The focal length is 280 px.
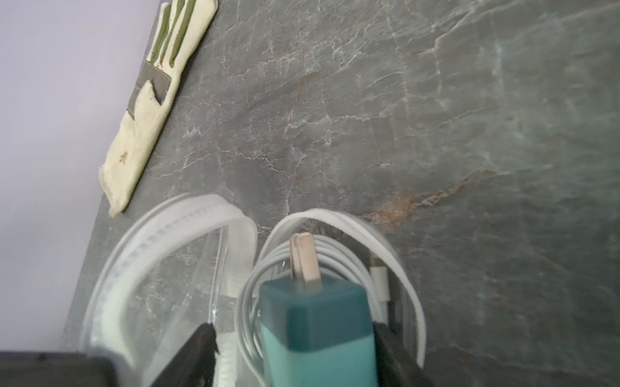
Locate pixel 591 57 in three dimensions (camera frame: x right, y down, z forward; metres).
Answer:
(0.092, -0.042, 0.097)

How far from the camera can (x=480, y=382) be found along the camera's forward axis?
96 mm

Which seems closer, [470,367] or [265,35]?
[470,367]

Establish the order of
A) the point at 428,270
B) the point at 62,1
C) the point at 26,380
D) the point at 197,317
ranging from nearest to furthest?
the point at 26,380
the point at 428,270
the point at 197,317
the point at 62,1

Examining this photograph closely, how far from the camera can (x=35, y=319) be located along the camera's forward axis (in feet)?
1.175

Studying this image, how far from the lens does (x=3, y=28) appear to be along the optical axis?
0.318 meters

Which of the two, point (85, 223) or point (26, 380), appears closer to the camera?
point (26, 380)

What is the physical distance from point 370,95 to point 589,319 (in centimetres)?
11.0

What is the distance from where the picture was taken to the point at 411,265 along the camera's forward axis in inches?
4.54

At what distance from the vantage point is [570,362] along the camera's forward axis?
8.6cm

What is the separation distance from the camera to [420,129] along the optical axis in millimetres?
125

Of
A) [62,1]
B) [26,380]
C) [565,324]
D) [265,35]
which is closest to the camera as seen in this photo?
[26,380]

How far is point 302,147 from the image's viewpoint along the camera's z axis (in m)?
0.163

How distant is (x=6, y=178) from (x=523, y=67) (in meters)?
0.525

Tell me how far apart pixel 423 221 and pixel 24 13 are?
0.530 meters

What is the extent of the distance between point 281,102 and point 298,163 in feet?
0.154

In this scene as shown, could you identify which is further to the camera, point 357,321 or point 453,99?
point 453,99

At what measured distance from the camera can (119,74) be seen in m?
0.410

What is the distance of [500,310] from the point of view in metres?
0.097

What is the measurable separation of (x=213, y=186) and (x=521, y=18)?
0.637 ft

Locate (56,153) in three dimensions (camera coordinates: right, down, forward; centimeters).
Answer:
(-36.1, -5.3, 36.3)

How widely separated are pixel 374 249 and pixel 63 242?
45.6cm

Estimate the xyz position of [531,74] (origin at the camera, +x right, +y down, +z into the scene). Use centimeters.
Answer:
(8.0, -4.0, 10.5)
